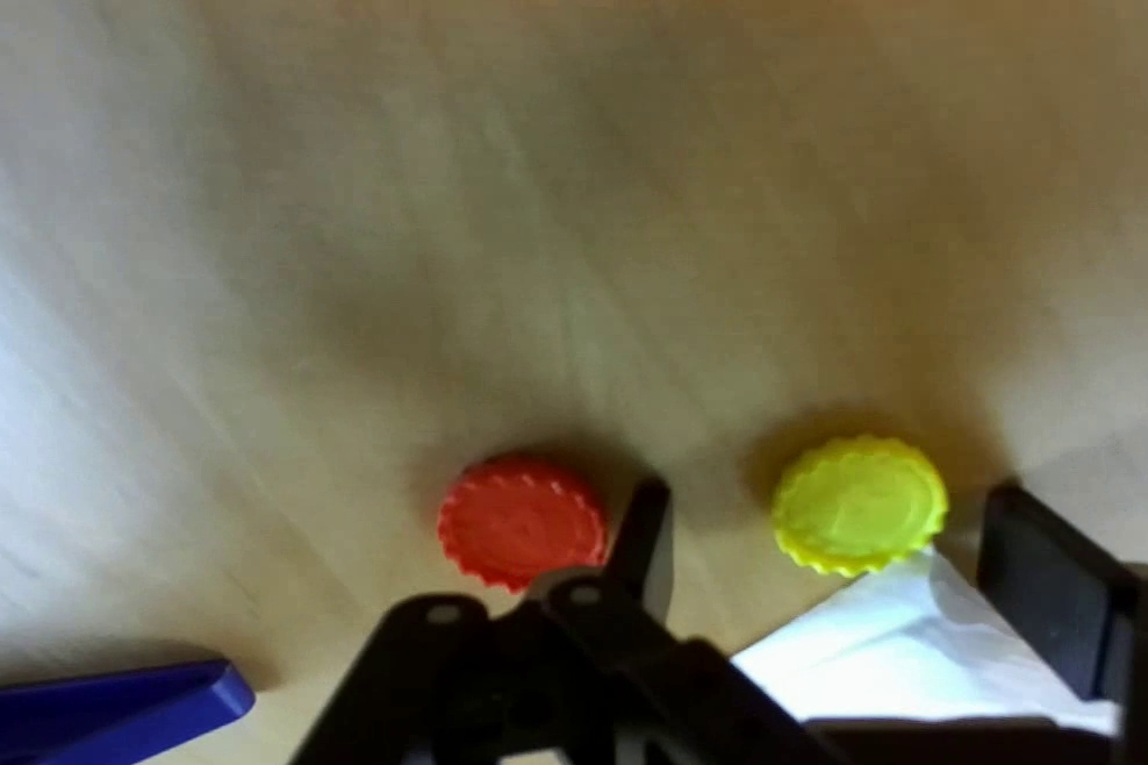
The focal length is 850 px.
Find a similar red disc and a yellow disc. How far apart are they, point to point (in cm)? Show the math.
Similar red disc: at (522, 523), depth: about 16.0 cm
Yellow disc: at (861, 506), depth: about 15.5 cm
Offset across the image: about 6.3 cm
Depth offset = 16.0 - 15.5 = 0.5 cm
Total distance = sqrt(offset across the image^2 + depth offset^2) = sqrt(6.3^2 + 0.5^2) = 6.3 cm
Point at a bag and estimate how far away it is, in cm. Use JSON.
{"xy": [913, 652], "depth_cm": 17.3}
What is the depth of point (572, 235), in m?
0.128
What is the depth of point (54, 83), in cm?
11.5
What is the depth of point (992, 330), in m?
0.138
